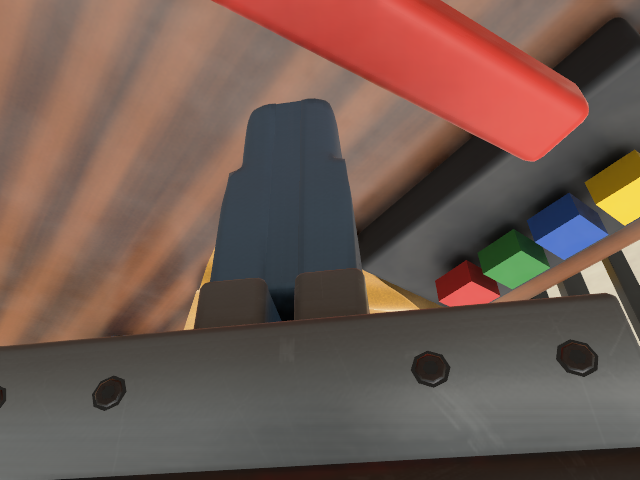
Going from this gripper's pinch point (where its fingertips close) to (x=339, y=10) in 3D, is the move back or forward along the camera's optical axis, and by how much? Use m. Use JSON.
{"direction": "back", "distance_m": 0.034}

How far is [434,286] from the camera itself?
384 mm

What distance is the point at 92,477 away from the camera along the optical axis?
0.061 metres

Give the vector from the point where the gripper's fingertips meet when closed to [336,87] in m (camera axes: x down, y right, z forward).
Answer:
(-0.070, 0.014, 0.164)

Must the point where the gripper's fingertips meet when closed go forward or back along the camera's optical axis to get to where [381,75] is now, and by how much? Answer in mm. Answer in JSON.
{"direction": "back", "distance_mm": 23}

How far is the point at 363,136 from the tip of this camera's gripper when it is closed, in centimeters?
19.9

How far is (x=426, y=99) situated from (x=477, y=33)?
1.7 cm

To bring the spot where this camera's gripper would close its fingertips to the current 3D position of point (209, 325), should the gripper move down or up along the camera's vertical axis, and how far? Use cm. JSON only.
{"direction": "down", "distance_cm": 3.4}

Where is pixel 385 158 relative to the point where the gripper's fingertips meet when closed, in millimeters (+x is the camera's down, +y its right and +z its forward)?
(-34, 49, 205)

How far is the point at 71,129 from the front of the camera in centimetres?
31.7

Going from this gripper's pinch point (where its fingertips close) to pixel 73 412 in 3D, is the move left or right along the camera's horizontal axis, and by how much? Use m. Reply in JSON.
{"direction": "left", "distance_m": 0.029}

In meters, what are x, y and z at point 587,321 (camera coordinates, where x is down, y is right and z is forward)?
(0.010, 0.034, 0.063)

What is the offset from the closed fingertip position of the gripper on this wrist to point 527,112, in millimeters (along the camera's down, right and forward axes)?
(-8, 52, -16)

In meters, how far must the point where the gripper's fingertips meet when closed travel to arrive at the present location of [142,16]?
0.187

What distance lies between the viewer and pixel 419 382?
0.201 ft

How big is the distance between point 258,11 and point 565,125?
0.075 meters

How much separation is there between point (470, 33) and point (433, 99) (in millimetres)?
15

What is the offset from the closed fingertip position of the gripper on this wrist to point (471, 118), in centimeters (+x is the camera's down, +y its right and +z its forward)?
(-0.7, 4.0, -1.5)

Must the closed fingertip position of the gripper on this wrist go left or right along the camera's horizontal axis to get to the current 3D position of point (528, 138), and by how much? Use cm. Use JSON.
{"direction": "right", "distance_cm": 5.5}

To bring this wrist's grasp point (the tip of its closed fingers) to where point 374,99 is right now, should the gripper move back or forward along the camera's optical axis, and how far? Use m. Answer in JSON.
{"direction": "forward", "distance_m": 0.170}
